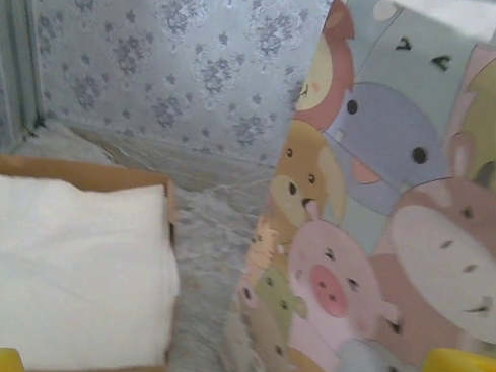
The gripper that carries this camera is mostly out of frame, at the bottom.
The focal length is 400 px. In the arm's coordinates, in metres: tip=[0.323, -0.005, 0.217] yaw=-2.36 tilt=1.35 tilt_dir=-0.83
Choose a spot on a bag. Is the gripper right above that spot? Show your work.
Bag: at (394, 251)
Going straight down, the gripper lands: below the picture
Gap right in the picture ~ 0.066 m
Gap up in the picture ~ 0.058 m
Picture right, in the arm's axes = (cos(yaw), sin(yaw)) = (cos(-2.36), sin(-2.36)) = (-0.710, -0.704)
Picture up, in the arm's axes = (-sin(yaw), cos(yaw)) = (0.704, -0.710)
Move = gap right * picture right + gap up * picture up = 0.066 * (-0.710, -0.704) + 0.058 * (0.704, -0.710) = (-0.006, -0.088) m
New position = tip + move = (0.323, -0.005) + (-0.006, -0.088) = (0.317, -0.093) m
Length of the move = sqrt((-0.006)**2 + (-0.088)**2) = 0.088 m
Lined up (within 0.02 m)? 0.088 >= 0.02, so no
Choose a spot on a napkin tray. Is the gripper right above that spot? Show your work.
Napkin tray: at (39, 272)
Going straight down, the gripper lands: below the picture
Gap right in the picture ~ -0.113 m
Gap up in the picture ~ 0.163 m
Picture right, in the arm's axes = (cos(yaw), sin(yaw)) = (cos(-2.36), sin(-2.36)) = (-0.710, -0.704)
Picture up, in the arm's axes = (-sin(yaw), cos(yaw)) = (0.704, -0.710)
Move = gap right * picture right + gap up * picture up = -0.113 * (-0.710, -0.704) + 0.163 * (0.704, -0.710) = (0.195, -0.036) m
New position = tip + move = (0.323, -0.005) + (0.195, -0.036) = (0.518, -0.041) m
Length of the move = sqrt(0.195**2 + (-0.036)**2) = 0.198 m
Lined up (within 0.02 m)? 0.198 >= 0.02, so no
